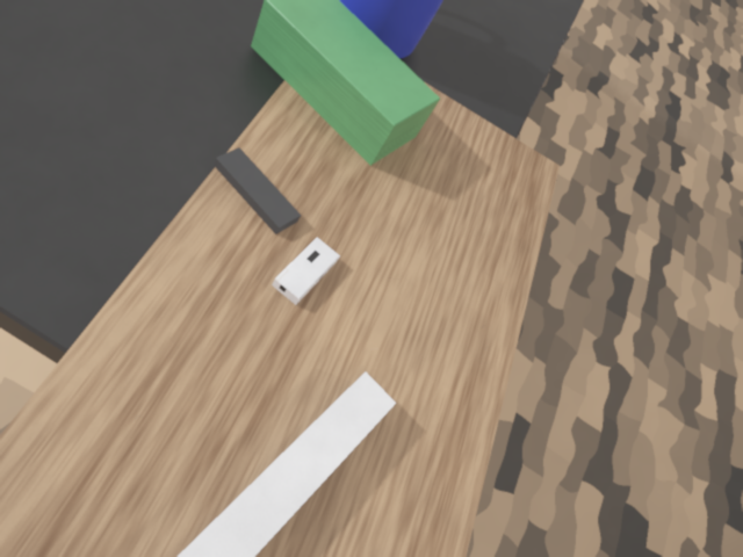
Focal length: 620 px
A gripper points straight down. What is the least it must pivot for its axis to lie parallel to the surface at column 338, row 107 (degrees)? roughly 0 degrees
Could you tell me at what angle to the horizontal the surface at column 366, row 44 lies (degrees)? roughly 0 degrees
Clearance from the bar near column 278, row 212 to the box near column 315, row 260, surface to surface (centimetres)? roughly 2.1 centimetres
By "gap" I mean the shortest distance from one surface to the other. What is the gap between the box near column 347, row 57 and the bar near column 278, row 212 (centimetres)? roughly 9.4 centimetres
